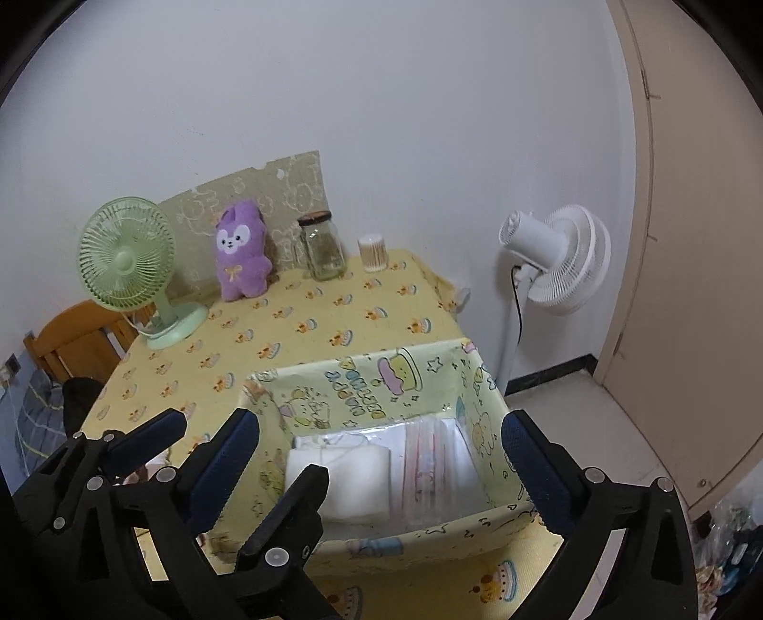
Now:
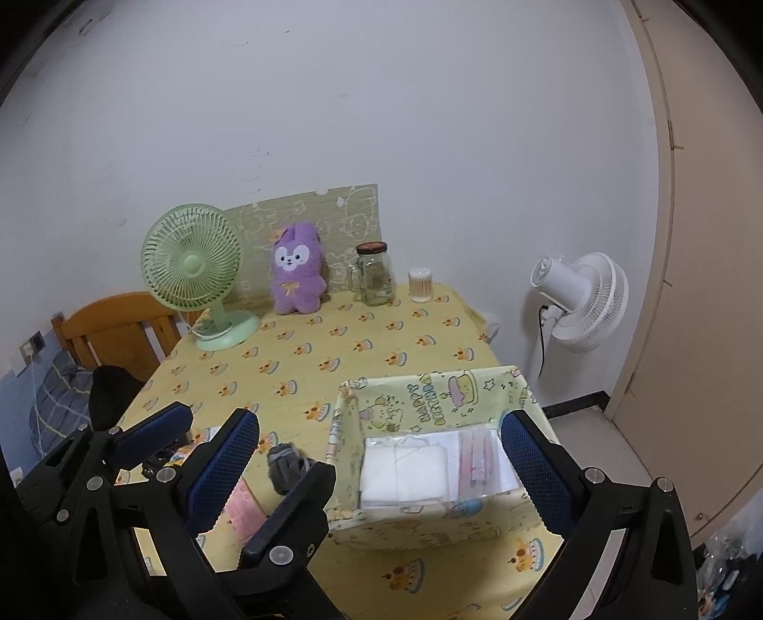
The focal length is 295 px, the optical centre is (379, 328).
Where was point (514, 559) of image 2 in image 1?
[477, 588]
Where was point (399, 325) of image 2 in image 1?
[347, 300]
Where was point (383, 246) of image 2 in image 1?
[326, 214]
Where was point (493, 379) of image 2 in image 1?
[438, 358]
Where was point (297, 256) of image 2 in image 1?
[237, 237]
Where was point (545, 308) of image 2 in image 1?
[517, 268]
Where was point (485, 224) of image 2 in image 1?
[443, 182]
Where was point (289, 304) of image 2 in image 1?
[234, 289]
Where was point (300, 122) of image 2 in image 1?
[233, 97]
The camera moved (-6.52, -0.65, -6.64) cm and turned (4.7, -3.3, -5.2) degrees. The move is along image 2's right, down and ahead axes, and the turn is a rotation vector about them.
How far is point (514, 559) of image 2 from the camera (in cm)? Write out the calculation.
In image 1: (477, 588)
Lens distortion: too large to triangulate
Estimated depth ≈ 19.3 cm
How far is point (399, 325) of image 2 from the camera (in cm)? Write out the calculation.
In image 1: (347, 300)
Lens distortion: small
Corrected for the turn = (347, 300) rotated by (-4.7, 3.3, 5.2) degrees = (366, 322)
Shift in x = 366 - 399 = -33 px
Pixels from centre = 366 - 379 = -13 px
Depth = (focal length · move right - pixels from centre · move ahead) / shift = (295 · (-6.52) - (-13) · (-6.64)) / (-33) = (-1923.4 - 86.32) / (-33) = -2009.72 / (-33) = 60.9 cm
